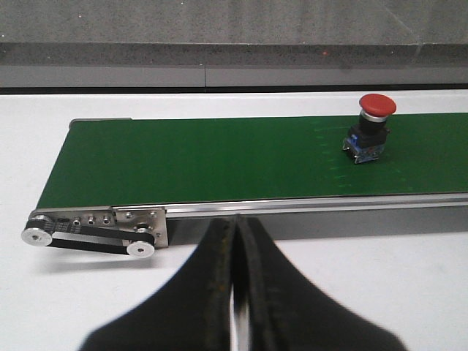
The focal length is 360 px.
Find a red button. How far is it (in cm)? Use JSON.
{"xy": [377, 105], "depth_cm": 38.3}
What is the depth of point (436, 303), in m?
0.37
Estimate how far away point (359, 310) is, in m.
0.36
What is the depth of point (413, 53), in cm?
63.3
